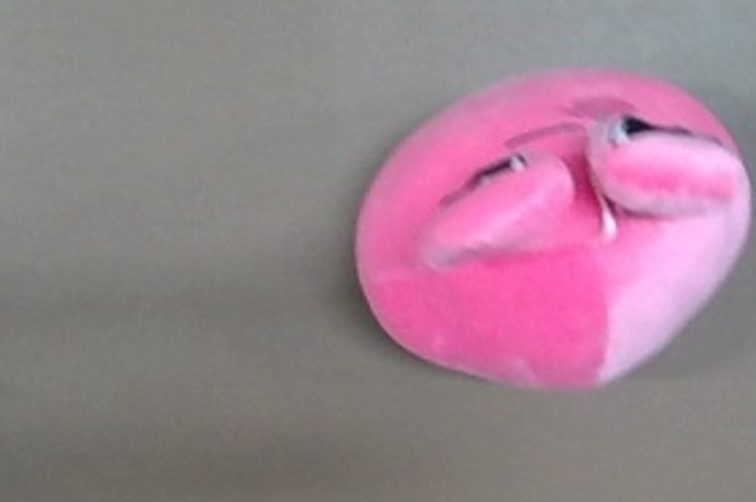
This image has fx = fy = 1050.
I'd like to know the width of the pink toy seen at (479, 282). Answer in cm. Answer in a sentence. I'd say 18.2 cm.
